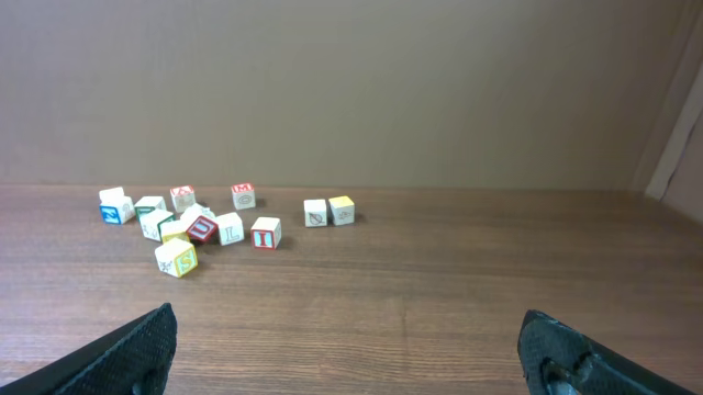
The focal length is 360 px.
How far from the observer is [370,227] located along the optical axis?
51.0 centimetres

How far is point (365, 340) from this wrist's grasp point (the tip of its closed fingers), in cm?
25.1

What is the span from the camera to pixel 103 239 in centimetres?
47.1

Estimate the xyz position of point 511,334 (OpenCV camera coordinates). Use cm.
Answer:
(15.5, 13.0, 33.5)

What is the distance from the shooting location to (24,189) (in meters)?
0.613

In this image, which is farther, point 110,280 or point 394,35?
point 394,35

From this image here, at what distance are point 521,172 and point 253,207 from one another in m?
0.467

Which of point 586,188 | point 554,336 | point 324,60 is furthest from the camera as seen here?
point 586,188

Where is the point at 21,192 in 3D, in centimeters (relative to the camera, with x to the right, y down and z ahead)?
(-55.9, -0.7, 60.4)

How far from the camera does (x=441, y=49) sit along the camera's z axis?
542mm

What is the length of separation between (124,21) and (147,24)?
0.033 meters

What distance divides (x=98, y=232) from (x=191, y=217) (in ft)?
0.465

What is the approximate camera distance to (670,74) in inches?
21.75

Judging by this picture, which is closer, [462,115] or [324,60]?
[324,60]

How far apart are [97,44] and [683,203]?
3.147 ft

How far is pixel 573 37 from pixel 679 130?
240 mm

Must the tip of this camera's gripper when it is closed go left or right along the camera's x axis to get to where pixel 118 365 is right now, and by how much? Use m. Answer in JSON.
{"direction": "left", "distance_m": 0.046}

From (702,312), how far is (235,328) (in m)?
0.473

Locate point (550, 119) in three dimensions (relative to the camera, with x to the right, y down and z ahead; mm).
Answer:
(337, -129, 587)

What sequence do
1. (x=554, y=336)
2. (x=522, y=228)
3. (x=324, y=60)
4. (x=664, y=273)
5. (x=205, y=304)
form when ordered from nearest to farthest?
(x=554, y=336) → (x=205, y=304) → (x=664, y=273) → (x=522, y=228) → (x=324, y=60)

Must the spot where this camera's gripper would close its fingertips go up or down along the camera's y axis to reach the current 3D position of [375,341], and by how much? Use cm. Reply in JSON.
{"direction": "down", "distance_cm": 9.8}

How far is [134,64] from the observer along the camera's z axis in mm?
551

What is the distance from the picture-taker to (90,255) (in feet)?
1.442

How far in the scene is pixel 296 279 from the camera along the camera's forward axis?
40.4 centimetres

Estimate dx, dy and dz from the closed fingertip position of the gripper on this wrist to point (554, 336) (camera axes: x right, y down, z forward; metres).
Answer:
(0.047, -0.003, -0.015)

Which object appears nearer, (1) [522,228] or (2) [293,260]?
(2) [293,260]

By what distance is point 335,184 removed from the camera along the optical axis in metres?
0.643
